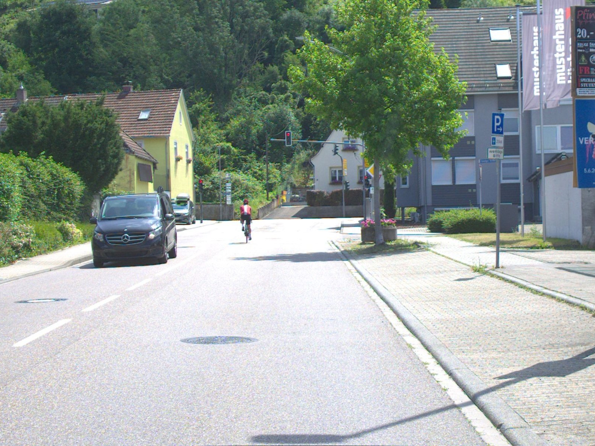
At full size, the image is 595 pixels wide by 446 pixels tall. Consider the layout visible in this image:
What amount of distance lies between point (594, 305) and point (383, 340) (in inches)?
128

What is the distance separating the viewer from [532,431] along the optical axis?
835 cm

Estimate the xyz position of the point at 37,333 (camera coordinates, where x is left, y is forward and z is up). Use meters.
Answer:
(3.06, 14.99, -1.29)

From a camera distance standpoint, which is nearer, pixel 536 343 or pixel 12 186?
pixel 536 343

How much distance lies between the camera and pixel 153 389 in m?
10.4

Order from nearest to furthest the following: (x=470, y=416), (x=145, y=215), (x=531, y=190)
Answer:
(x=470, y=416)
(x=145, y=215)
(x=531, y=190)

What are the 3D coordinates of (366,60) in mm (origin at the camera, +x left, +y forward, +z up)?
(-1983, 36554, 4634)

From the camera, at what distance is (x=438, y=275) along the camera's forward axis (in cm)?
2482

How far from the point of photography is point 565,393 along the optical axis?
986 centimetres

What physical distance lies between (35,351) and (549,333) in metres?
5.51

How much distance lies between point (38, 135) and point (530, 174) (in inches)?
1123

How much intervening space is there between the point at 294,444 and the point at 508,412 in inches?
71.1

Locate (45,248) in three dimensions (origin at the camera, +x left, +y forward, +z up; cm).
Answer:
(740, 3741, -74)

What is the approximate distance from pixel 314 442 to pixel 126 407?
184cm

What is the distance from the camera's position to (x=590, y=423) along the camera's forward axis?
334 inches

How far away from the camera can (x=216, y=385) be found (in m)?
10.7

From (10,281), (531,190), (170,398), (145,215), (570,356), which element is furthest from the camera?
(531,190)

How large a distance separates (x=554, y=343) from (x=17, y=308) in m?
9.01

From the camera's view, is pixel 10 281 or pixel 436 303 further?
pixel 10 281

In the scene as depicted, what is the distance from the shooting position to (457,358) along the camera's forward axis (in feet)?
40.4

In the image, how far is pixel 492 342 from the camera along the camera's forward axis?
13619 mm

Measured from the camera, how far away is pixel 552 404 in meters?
9.38
